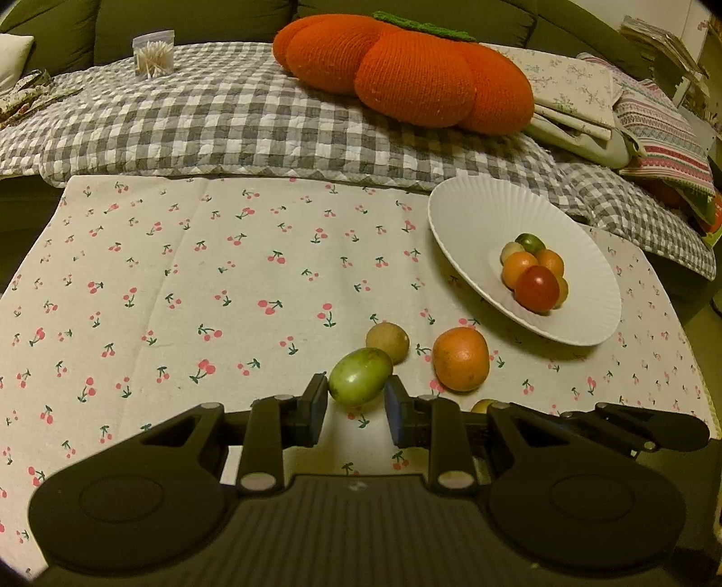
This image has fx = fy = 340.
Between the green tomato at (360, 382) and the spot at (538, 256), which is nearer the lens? green tomato at (360, 382)
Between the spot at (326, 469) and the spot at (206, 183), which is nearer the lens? spot at (326, 469)
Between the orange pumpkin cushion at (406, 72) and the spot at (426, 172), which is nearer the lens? orange pumpkin cushion at (406, 72)
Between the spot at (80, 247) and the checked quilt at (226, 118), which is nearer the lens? spot at (80, 247)
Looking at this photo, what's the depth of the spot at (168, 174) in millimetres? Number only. 296
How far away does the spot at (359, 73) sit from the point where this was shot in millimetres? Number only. 281
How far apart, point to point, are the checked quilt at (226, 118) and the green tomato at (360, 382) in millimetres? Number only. 305
